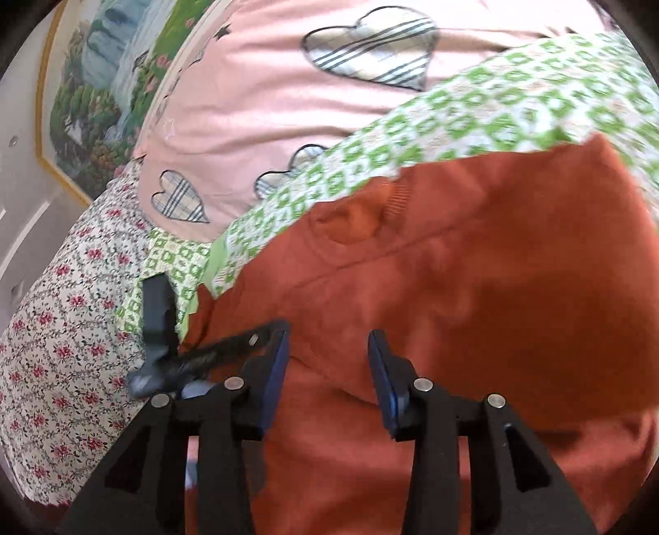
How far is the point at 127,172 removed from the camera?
69.3 centimetres

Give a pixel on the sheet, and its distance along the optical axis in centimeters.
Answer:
(474, 107), 22.4 centimeters

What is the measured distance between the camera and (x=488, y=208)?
0.574ft

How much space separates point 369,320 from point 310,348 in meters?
0.060

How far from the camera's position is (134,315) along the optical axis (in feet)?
1.896

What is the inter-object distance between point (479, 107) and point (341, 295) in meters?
0.281

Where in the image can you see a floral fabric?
(53, 329)

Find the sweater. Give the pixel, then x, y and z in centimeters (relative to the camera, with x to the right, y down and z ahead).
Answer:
(474, 296), at (10.3, 1.8, 15.7)

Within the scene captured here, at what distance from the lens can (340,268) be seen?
28.1 cm

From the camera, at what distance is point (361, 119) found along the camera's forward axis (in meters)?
0.378

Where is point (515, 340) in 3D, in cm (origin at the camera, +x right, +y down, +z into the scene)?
(11.3, 4.1, 11.7)

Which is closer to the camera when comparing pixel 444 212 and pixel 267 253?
pixel 444 212

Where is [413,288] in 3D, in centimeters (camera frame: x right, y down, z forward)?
(7.2, 1.4, 20.3)

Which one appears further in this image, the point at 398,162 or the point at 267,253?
the point at 267,253

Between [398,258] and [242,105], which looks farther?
[242,105]

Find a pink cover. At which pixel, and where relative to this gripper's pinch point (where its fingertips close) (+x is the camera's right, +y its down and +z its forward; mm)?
(255, 103), offset (-128, -334, 234)

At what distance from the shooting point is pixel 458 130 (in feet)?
0.763

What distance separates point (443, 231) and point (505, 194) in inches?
2.61

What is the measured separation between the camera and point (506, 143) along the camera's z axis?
18.1 cm

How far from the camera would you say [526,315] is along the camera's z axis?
4.56 inches

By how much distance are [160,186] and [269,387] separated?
0.701 metres
